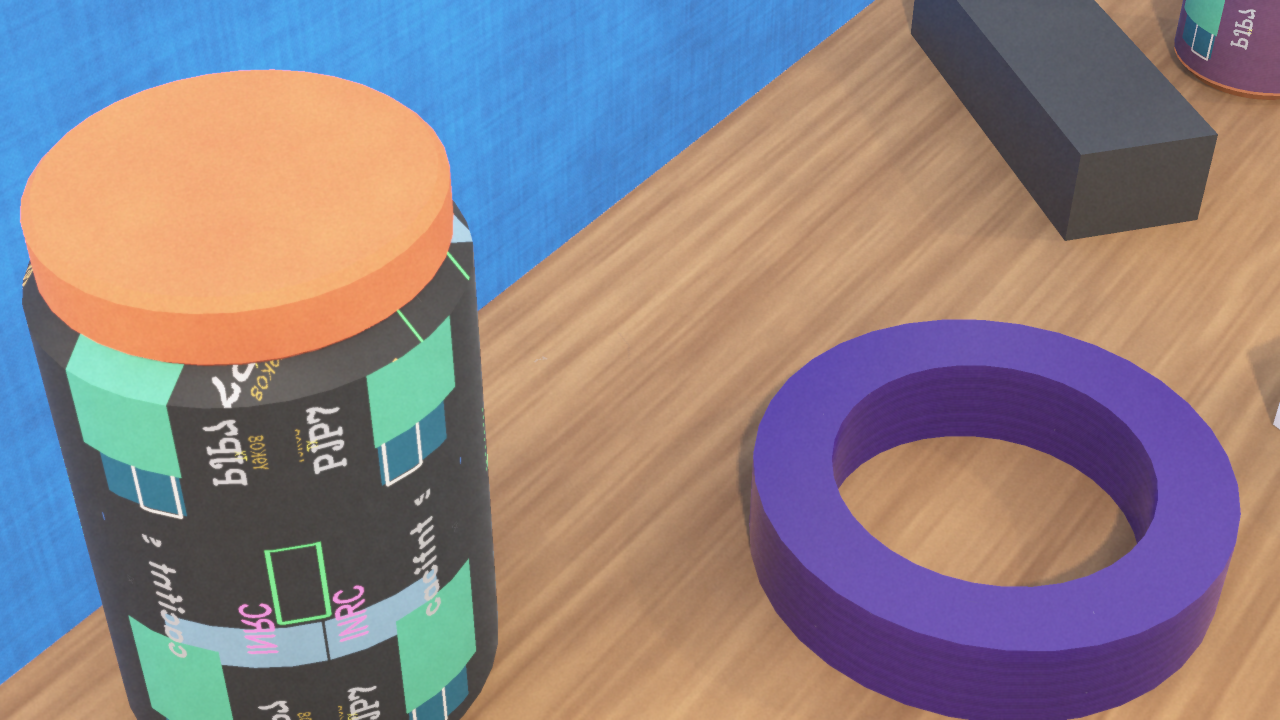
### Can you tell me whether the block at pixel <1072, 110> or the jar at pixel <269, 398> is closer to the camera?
jar

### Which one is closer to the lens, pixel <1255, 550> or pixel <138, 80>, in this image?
pixel <1255, 550>

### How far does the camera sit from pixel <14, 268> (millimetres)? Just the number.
611

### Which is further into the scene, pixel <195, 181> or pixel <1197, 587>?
pixel <1197, 587>

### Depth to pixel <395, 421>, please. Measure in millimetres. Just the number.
334

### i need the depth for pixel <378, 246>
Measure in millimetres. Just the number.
319

